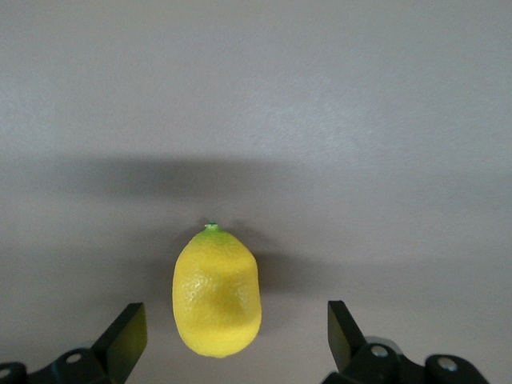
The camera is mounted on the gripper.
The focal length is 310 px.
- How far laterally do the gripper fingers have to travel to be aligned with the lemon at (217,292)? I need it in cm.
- 1.4 centimeters left, roughly.
